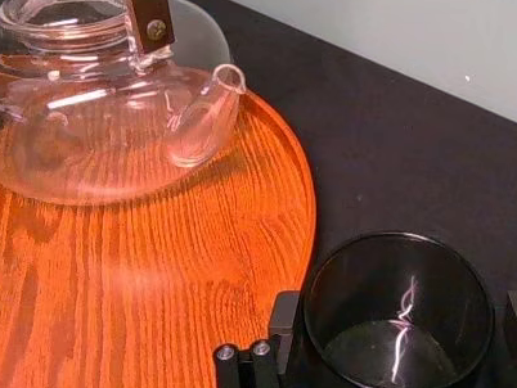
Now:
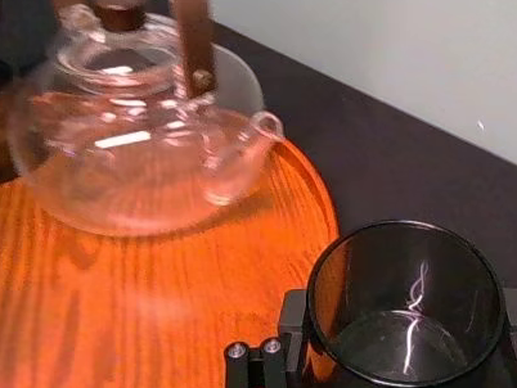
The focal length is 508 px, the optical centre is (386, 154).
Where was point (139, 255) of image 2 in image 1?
[102, 224]
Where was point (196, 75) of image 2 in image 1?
[150, 25]
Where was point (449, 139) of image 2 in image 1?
[434, 95]
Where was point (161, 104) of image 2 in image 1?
[115, 60]
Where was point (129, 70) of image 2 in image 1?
[75, 21]
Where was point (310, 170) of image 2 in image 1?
[285, 129]
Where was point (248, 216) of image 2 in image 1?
[221, 180]
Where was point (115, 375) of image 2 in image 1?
[75, 351]
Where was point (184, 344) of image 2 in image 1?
[151, 316]
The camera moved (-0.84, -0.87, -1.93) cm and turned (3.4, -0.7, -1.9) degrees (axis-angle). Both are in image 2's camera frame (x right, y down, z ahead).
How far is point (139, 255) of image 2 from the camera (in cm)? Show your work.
In image 1: (102, 224)
Lens distortion: small
With the camera's turn undone = (102, 224) rotated by (-3.4, 0.7, 1.9) degrees = (105, 245)
Shift in x = 105 − 139 = -34 px
Pixels from centre = 105 − 386 = -281 px
Depth = (focal length × move right − pixels from centre × move ahead) ÷ shift = (508 × (-0.84) − (-281) × (-1.93)) ÷ (-34) = (-426.72 − 542.33) ÷ (-34) = -969.05 ÷ (-34) = 28.5 cm
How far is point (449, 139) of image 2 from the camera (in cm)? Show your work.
In image 1: (434, 95)
Lens distortion: small
With the camera's turn undone = (434, 95) rotated by (-3.4, 0.7, 1.9) degrees = (441, 127)
Shift in y = 127 − 139 = -12 px
Pixels from centre = 127 − 154 = -27 px
Depth = (focal length × move down − pixels from centre × move ahead) ÷ shift = (508 × (-0.87) − (-27) × (-1.93)) ÷ (-12) = (-441.96 − 52.11) ÷ (-12) = -494.07 ÷ (-12) = 41.2 cm
